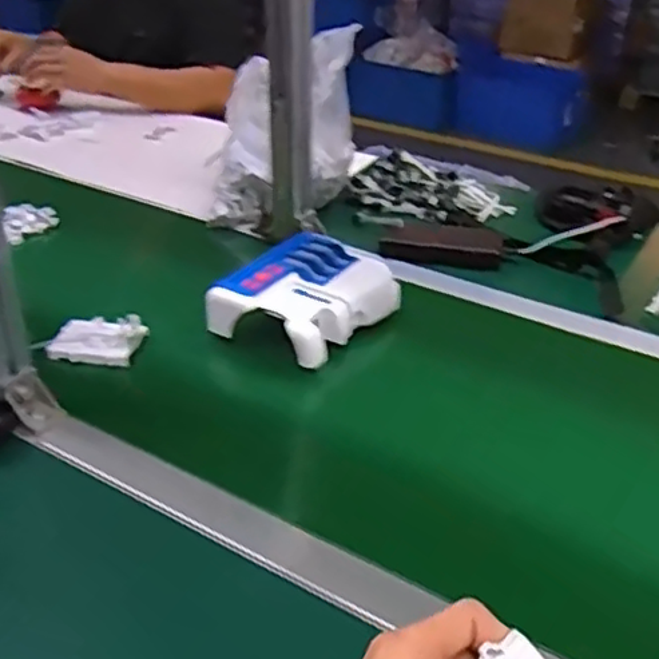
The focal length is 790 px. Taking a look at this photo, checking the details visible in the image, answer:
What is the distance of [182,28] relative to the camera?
4.914 feet

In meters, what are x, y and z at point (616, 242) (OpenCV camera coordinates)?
(0.387, -0.117, 1.047)

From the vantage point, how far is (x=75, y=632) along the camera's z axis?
0.566 m

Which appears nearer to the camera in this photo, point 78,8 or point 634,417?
point 634,417

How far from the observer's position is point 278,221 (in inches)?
38.56

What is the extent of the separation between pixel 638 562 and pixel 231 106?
771 millimetres

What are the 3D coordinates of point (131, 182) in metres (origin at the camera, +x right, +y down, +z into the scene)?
(-0.338, -0.252, 1.350)

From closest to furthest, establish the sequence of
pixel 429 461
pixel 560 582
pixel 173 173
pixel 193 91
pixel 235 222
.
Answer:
pixel 560 582 → pixel 429 461 → pixel 235 222 → pixel 173 173 → pixel 193 91

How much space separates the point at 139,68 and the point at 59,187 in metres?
0.365

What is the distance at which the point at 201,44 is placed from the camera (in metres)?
1.509

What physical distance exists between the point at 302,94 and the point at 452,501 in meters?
0.488

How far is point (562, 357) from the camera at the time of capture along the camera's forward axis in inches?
31.97

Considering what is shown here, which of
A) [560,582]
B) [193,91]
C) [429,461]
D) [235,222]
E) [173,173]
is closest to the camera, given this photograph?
[560,582]

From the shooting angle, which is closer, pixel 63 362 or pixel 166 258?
pixel 63 362

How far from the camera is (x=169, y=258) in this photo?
148.4cm

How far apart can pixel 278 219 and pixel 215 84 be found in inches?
25.75

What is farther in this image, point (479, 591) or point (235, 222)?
point (235, 222)

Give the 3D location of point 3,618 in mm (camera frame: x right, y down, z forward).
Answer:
(-221, 195, 550)

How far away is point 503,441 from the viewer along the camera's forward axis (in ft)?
2.686

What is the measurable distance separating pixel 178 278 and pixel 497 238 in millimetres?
727

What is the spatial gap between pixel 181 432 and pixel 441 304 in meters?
0.326

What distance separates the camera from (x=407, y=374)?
847 mm

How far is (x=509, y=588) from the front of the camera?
769 millimetres
